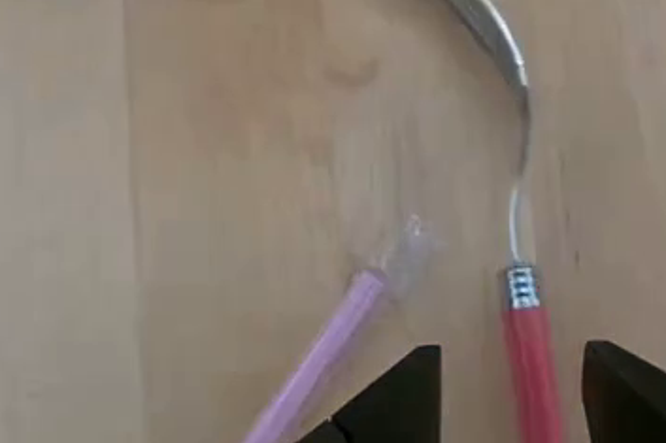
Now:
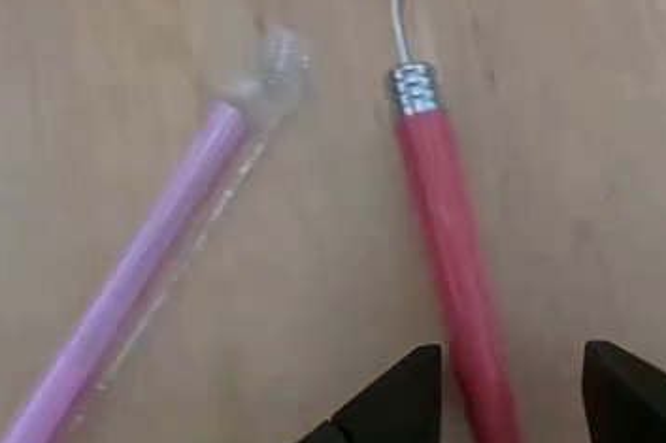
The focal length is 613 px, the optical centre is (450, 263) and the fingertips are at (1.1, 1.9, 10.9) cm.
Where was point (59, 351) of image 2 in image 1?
out of view
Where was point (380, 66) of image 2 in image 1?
[494, 263]
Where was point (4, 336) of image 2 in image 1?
[180, 432]
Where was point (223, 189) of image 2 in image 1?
[361, 336]
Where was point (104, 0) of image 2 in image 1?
[279, 180]
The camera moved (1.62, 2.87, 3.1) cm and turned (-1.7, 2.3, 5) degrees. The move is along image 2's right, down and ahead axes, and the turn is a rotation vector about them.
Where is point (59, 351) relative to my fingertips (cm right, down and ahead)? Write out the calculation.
Match in image 1: out of view, so can't triangulate
Depth ≈ 10.5 cm
Right of the camera = (x − centre x) × depth / focal length = (59 − 450) × 10.5 / 613 = -6.7 cm
Down from the camera = (y − centre y) × depth / focal length = (351 − 263) × 10.5 / 613 = 1.5 cm
Offset = (right, down, depth) − fingertips = (-6.7, 1.5, 10.5) − (1.1, 1.9, 10.9) = (-7.8, -0.4, -0.4) cm
Between the fingers? no
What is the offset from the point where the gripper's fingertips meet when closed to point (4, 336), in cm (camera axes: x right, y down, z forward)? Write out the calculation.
Match in image 1: (180, 432)
Lens distortion: small
Corrected for the turn = (180, 432) rotated by (1.7, -2.3, -5) degrees = (168, 440)
Disparity in x = 168 − 4 = 164 px
Pixels from centre = 168 − 450 = -282 px
Depth = (focal length × move right − pixels from centre × move ahead) / disparity = (613 × 1.62 − (-282) × 3.1) / 164 = (993.06 − (-874.2)) / 164 = 1867.26 / 164 = 11.4 cm
Right of the camera = (x − centre x) × depth / focal length = (4 − 450) × 11.4 / 613 = -8.3 cm
Down from the camera = (y − centre y) × depth / focal length = (336 − 263) × 11.4 / 613 = 1.4 cm
Offset = (right, down, depth) − fingertips = (-8.3, 1.4, 11.4) − (1.1, 1.9, 10.9) = (-9.4, -0.5, 0.5) cm
Between the fingers? no
